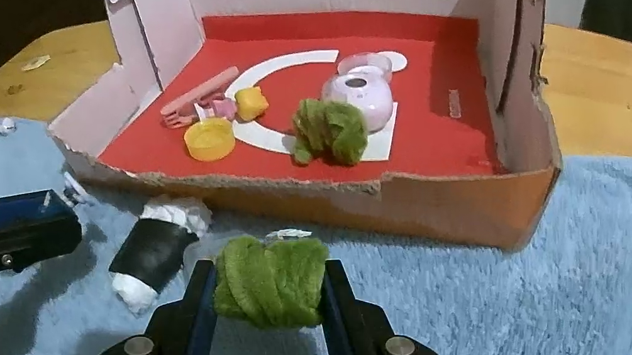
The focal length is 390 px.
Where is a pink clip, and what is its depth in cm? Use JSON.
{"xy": [179, 114], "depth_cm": 26.7}
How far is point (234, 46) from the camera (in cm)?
35.5
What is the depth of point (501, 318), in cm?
13.6
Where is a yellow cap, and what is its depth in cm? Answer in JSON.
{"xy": [207, 139], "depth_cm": 23.3}
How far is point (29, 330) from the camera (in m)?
0.17
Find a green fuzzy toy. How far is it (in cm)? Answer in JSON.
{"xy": [270, 287], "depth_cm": 10.2}
